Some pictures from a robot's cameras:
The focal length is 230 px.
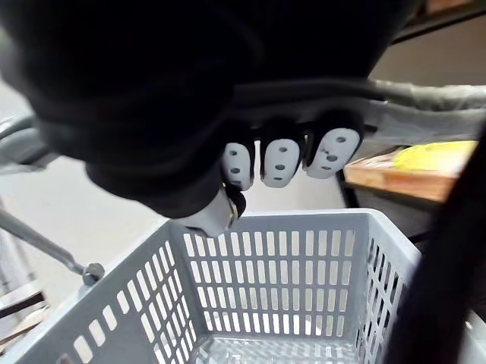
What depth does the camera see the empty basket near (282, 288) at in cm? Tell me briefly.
30.1 cm.

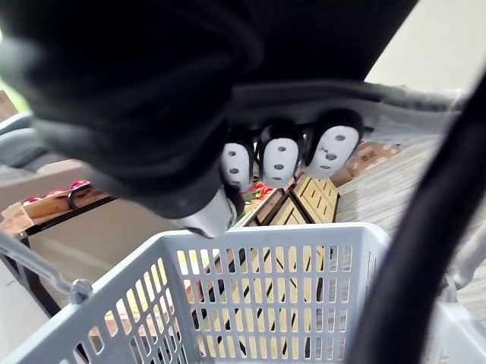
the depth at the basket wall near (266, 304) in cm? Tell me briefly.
It's 31.3 cm away.

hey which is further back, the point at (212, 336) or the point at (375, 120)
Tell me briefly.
The point at (212, 336) sits farther back.

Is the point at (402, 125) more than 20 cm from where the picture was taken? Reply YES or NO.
NO

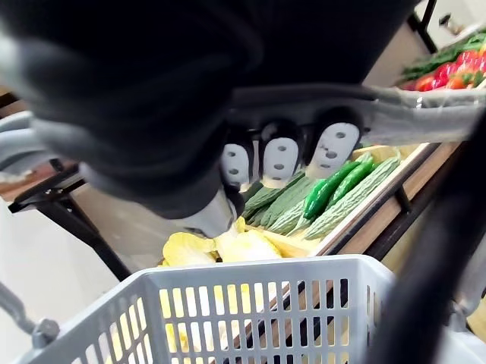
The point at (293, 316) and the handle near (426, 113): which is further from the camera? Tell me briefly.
The point at (293, 316) is more distant.

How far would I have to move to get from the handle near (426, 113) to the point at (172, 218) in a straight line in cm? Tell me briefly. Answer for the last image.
About 9.7 cm, straight-line.

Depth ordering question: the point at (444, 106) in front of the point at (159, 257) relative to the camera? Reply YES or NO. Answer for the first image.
YES

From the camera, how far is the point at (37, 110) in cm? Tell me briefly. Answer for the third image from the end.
Around 5.2 cm.

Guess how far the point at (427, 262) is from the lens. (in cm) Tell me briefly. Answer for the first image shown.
Looks like 12.0 cm.

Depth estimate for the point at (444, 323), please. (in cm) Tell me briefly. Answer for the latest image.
Approximately 10.3 cm.

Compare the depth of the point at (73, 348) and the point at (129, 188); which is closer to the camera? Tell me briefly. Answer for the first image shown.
That's the point at (129, 188).

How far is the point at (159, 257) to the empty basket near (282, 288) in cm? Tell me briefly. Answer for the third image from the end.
That's roughly 16.2 cm.

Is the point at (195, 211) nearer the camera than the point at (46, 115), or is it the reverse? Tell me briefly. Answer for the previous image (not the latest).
The point at (46, 115) is nearer.

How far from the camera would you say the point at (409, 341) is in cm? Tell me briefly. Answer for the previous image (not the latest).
Around 7.0 cm.

